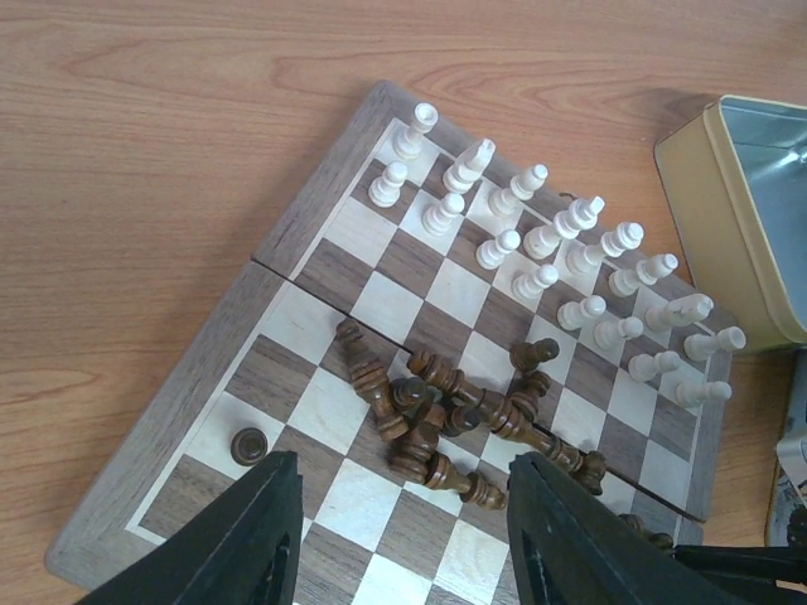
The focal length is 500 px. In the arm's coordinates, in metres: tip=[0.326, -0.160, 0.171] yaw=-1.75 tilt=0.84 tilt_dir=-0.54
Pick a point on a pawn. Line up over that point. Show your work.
Pawn: at (385, 189)
Where the gripper would land: (287, 481)
Error right in the picture ≈ 0.034 m
Error up in the picture ≈ 0.143 m
Picture right, in the arm's axes = (cos(yaw), sin(yaw)) = (cos(-1.75), sin(-1.75)) = (-0.178, -0.984)
Picture up, in the arm's axes = (-sin(yaw), cos(yaw)) = (0.984, -0.178)
Move = error right × picture right + error up × picture up = 0.034 × (-0.178, -0.984) + 0.143 × (0.984, -0.178) = (0.135, -0.059) m
New position = tip + move = (0.326, -0.160) + (0.135, -0.059) = (0.461, -0.219) m
Length of the move = √(0.135² + (-0.059)²) = 0.147 m
Lined up before moving (within 0.02 m)? 0.147 ≥ 0.02, so no
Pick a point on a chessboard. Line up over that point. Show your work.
Chessboard: at (343, 257)
Where the gripper would land: (287, 481)
Error right in the picture ≈ 0.016 m
Error up in the picture ≈ 0.107 m
Picture right, in the arm's axes = (cos(yaw), sin(yaw)) = (cos(-1.75), sin(-1.75)) = (-0.178, -0.984)
Picture up, in the arm's axes = (-sin(yaw), cos(yaw)) = (0.984, -0.178)
Move = error right × picture right + error up × picture up = 0.016 × (-0.178, -0.984) + 0.107 × (0.984, -0.178) = (0.102, -0.035) m
New position = tip + move = (0.326, -0.160) + (0.102, -0.035) = (0.428, -0.195) m
Length of the move = √(0.102² + (-0.035)²) = 0.108 m
Lined up before moving (within 0.02 m)? 0.108 ≥ 0.02, so no
